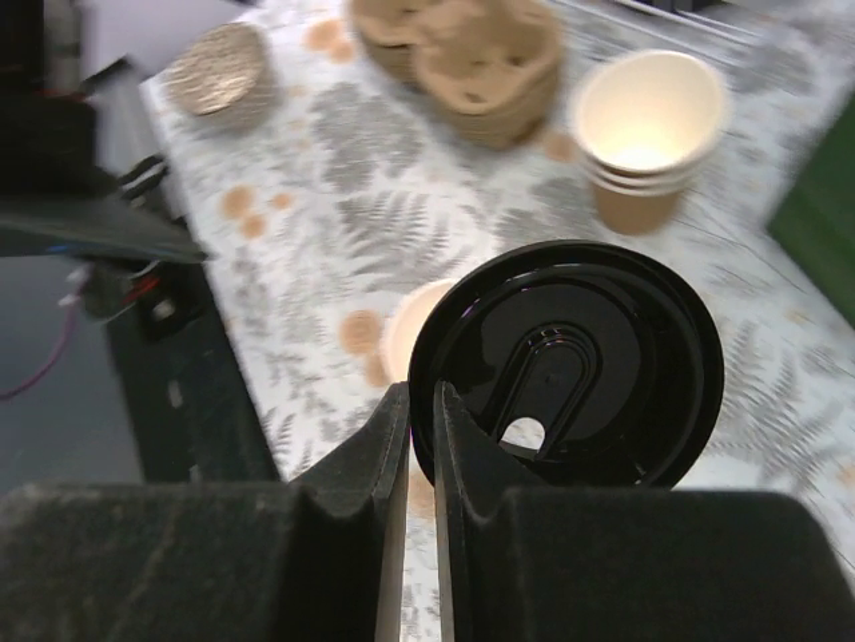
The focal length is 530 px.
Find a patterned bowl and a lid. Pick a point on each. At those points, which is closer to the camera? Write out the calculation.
Patterned bowl: at (221, 80), depth ≈ 53.6 cm
Lid: at (580, 337), depth ≈ 16.1 cm
Depths: 16.1 < 53.6
Closer to the camera: lid
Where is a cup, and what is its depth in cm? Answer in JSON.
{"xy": [402, 331], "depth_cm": 35.6}
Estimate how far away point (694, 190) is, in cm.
41.3
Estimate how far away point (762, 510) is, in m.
0.033
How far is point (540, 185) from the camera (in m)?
0.454
